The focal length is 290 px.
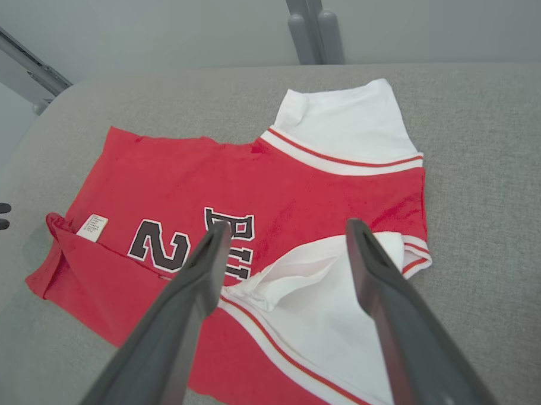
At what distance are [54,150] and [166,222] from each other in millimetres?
304

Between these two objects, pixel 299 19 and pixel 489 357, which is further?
pixel 299 19

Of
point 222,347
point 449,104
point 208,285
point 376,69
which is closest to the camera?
point 208,285

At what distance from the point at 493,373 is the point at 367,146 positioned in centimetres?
19.7

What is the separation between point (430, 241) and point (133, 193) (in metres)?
0.323

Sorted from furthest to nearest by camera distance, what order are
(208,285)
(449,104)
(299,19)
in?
(299,19)
(449,104)
(208,285)

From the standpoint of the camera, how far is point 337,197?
261 millimetres

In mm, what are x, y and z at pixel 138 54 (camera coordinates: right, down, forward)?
(-403, -451, 887)

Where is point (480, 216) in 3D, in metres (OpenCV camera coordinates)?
(0.164, 0.011, 0.221)

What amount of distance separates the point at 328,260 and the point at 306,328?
0.174 ft

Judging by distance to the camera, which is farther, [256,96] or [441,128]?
[256,96]

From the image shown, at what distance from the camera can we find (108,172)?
0.390 m

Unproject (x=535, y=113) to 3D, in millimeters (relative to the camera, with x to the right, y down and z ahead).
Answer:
(235, -79, 246)

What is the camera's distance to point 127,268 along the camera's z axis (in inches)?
11.94

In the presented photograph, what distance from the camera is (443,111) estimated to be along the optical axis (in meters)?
0.275

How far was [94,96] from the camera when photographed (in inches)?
19.88

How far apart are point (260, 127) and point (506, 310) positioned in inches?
10.94

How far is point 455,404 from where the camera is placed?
5.1 cm

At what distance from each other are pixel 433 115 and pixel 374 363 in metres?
0.228

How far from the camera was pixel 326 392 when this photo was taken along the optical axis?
19.1cm

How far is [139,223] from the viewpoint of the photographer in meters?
0.332

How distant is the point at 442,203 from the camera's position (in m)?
0.235
